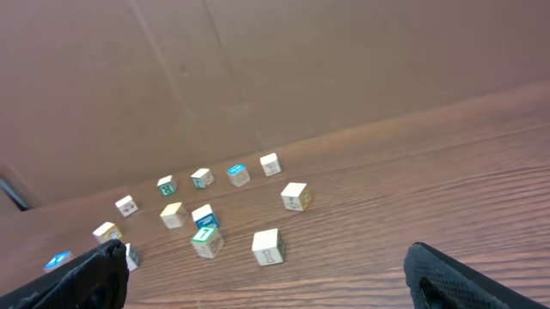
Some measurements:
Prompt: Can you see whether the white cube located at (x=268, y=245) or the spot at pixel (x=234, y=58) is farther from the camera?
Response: spot at pixel (x=234, y=58)

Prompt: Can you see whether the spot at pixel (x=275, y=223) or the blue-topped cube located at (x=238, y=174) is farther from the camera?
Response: blue-topped cube located at (x=238, y=174)

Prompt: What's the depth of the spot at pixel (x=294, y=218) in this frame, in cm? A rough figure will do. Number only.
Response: 40

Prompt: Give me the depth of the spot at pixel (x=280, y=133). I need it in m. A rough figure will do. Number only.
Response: 0.64

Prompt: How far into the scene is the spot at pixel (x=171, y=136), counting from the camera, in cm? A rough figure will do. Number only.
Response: 69

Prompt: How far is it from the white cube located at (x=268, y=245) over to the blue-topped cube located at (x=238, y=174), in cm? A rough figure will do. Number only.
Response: 22

